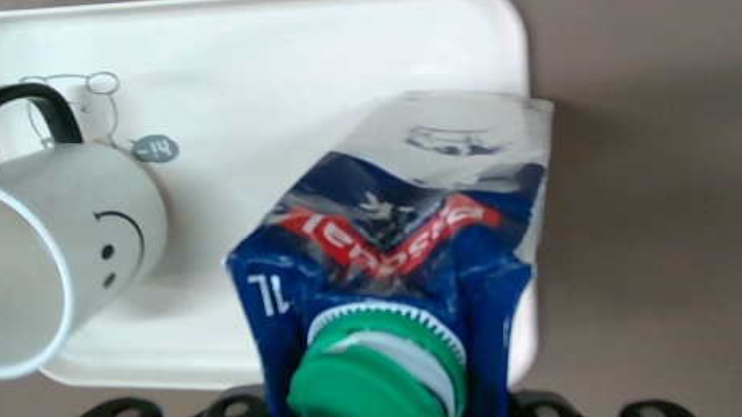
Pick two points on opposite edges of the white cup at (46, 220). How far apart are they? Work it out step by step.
Real size ~ 13.3 cm
Edges: (46, 86), (46, 362)
Size in pixels = 362 - 86 = 276 px
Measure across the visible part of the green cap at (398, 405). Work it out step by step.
Real size ~ 3.2 cm
Edges: (288, 405), (462, 405)
Size in pixels = 462 - 288 = 174 px
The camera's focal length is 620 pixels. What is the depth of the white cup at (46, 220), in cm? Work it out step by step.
Depth = focal length * real size / size in pixels = 620 * 13.3 / 276 = 29.9 cm
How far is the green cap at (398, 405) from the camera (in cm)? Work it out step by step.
Depth = focal length * real size / size in pixels = 620 * 3.2 / 174 = 11.4 cm
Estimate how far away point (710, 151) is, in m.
0.299
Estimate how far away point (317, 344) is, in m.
0.106
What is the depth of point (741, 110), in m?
0.293
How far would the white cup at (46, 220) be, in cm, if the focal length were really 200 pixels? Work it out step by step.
Depth = focal length * real size / size in pixels = 200 * 13.3 / 276 = 9.6 cm
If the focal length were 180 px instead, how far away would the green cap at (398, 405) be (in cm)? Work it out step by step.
Depth = focal length * real size / size in pixels = 180 * 3.2 / 174 = 3.3 cm
